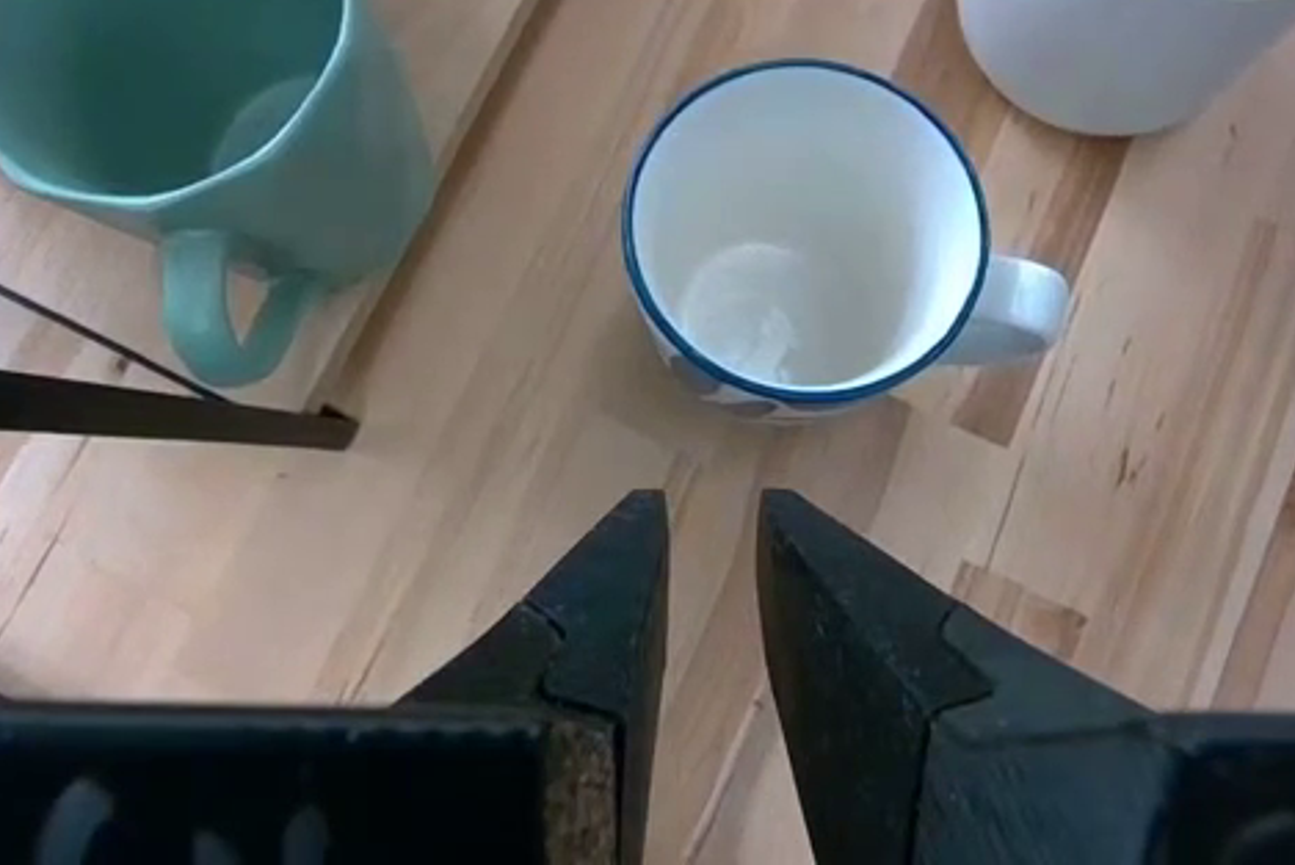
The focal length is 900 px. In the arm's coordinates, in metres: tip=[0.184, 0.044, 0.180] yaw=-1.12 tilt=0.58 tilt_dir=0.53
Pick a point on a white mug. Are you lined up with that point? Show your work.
White mug: at (818, 274)
Spot straight below the gripper: (703, 565)
Error right in the image ≈ 0.042 m
Error up in the image ≈ 0.100 m
Image right, in the arm's axes = (cos(yaw), sin(yaw)) = (cos(-1.12), sin(-1.12)) = (0.436, -0.900)
Image up, in the arm's axes = (-sin(yaw), cos(yaw)) = (0.900, 0.436)
Move = error right × image right + error up × image up = 0.042 × (0.436, -0.900) + 0.100 × (0.900, 0.436) = (0.108, 0.006) m
New position = tip + move = (0.184, 0.044) + (0.108, 0.006) = (0.292, 0.050) m
Distance to move = √(0.108² + 0.006²) = 0.108 m
Lined up (within 0.02 m)? 0.108 ≥ 0.02, so no
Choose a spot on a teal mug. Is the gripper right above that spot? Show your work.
Teal mug: at (180, 95)
Spot straight below the gripper: (703, 565)
Error right in the image ≈ -0.144 m
Error up in the image ≈ 0.127 m
Image right, in the arm's axes = (cos(yaw), sin(yaw)) = (cos(-1.12), sin(-1.12)) = (0.436, -0.900)
Image up, in the arm's axes = (-sin(yaw), cos(yaw)) = (0.900, 0.436)
Move = error right × image right + error up × image up = -0.144 × (0.436, -0.900) + 0.127 × (0.900, 0.436) = (0.052, 0.185) m
New position = tip + move = (0.184, 0.044) + (0.052, 0.185) = (0.236, 0.229) m
Distance to move = √(0.052² + 0.185²) = 0.192 m
Lined up (within 0.02 m)? 0.192 ≥ 0.02, so no
